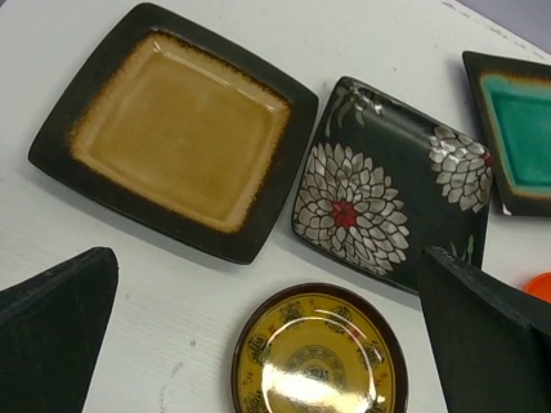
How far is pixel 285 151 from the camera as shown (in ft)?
1.459

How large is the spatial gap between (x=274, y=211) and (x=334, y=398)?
156mm

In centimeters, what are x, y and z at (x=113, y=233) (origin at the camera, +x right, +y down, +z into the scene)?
(-12.5, 2.1, 39.0)

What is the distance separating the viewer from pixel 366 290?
0.444 meters

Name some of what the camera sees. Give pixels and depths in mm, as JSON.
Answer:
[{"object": "patterned plate", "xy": [318, 382], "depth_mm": 397}]

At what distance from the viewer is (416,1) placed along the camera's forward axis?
0.608 metres

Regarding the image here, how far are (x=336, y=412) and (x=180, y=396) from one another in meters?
0.122

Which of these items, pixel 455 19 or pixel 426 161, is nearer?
pixel 426 161

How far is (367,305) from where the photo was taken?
0.423 meters

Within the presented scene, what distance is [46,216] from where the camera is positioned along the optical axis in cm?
37.9

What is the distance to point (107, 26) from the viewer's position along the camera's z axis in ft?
1.491

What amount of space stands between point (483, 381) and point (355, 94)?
0.414 meters

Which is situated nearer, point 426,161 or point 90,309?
point 90,309

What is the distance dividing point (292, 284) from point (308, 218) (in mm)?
58

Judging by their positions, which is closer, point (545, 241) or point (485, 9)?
point (545, 241)

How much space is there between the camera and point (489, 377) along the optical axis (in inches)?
3.86

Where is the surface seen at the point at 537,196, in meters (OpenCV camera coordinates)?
(0.283, -0.011, 0.535)

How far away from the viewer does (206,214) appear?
410mm
